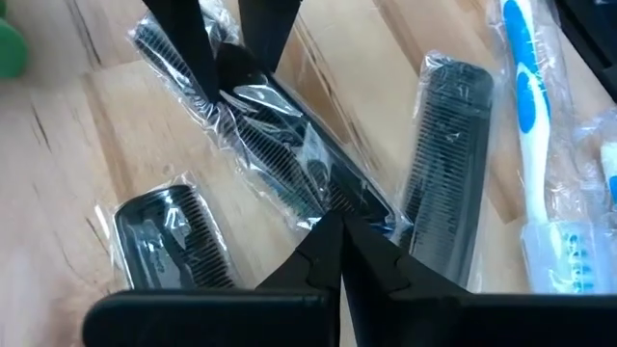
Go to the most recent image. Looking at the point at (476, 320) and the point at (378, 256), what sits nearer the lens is the point at (476, 320).
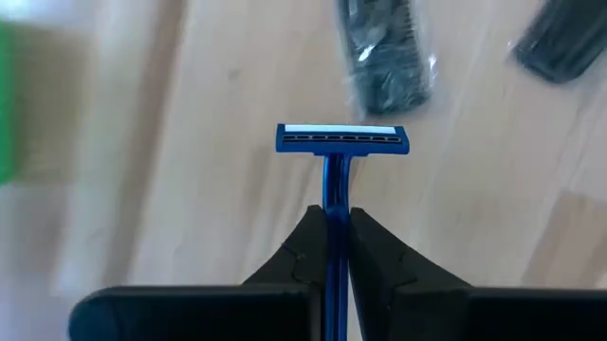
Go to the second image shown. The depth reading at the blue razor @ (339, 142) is 93 mm.
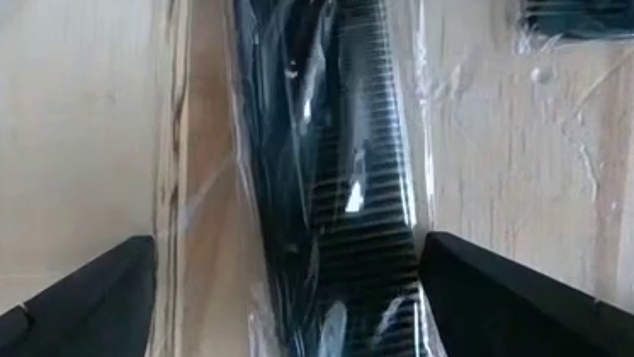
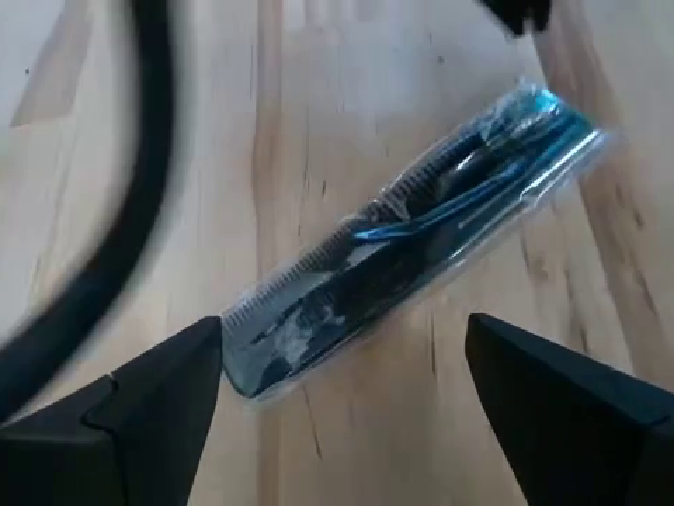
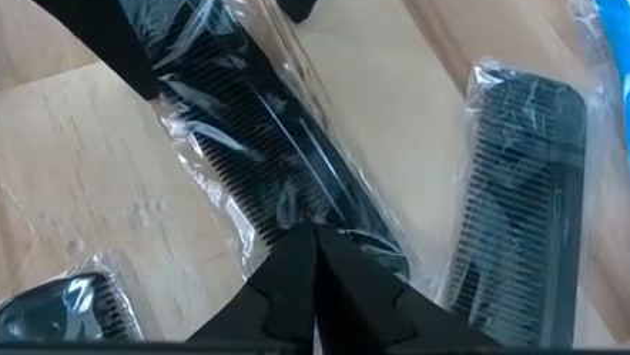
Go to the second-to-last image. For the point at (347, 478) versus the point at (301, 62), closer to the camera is the point at (347, 478).
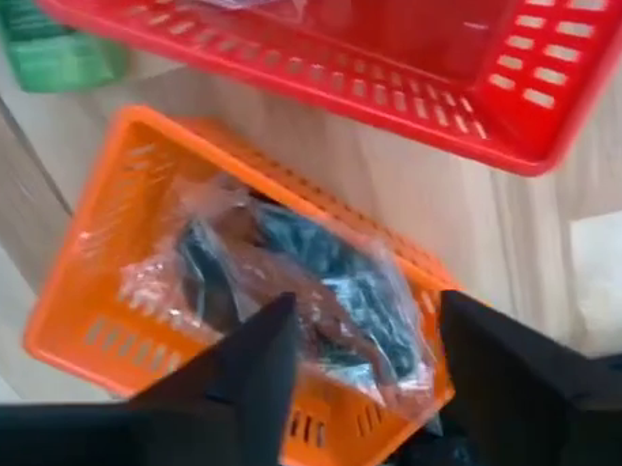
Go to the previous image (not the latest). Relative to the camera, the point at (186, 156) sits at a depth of 134 mm.
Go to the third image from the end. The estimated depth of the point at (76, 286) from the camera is 146 mm.
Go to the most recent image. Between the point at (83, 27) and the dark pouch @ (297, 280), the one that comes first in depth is the point at (83, 27).
